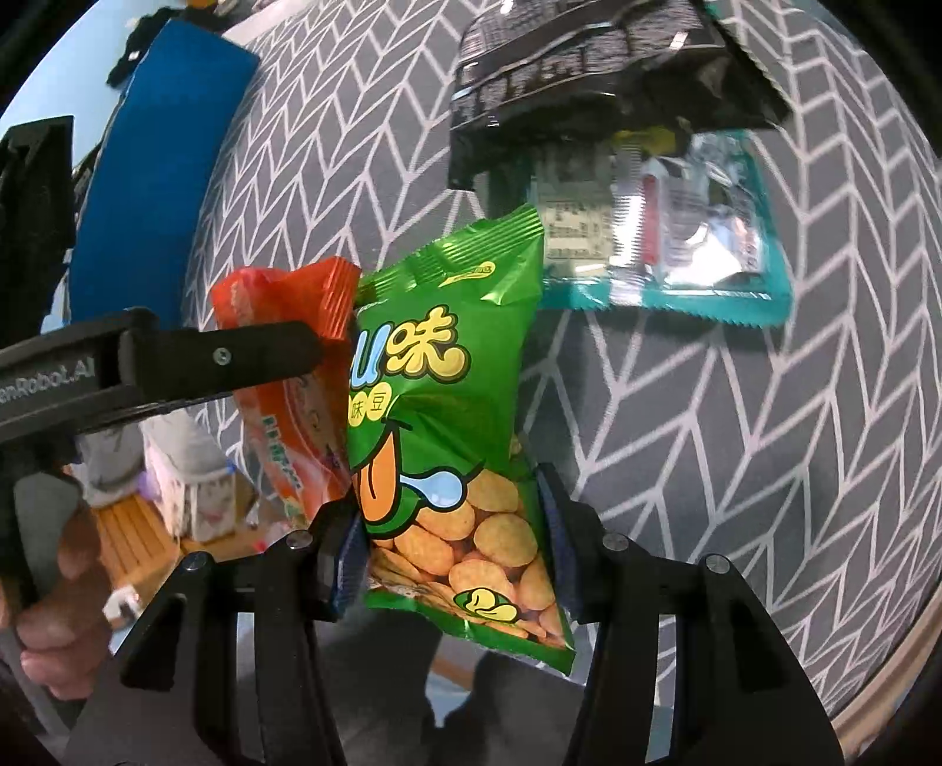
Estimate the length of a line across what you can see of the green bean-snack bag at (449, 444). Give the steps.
True span ~ 4.5 cm
Edges: (348, 452), (517, 440)
Span in pixels = sqrt((517 - 348)**2 + (452 - 440)**2) = 169 px
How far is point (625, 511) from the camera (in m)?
0.116
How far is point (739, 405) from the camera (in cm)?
9.5
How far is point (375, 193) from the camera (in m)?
0.149
